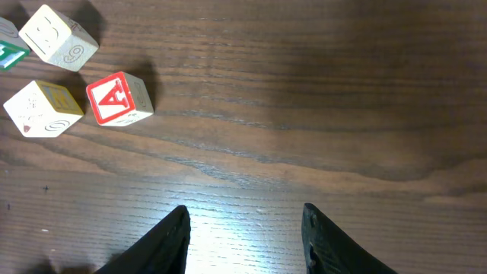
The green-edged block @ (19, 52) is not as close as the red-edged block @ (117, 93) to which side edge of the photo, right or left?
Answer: right
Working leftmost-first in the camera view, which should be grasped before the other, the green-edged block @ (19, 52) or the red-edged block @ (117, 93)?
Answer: the green-edged block
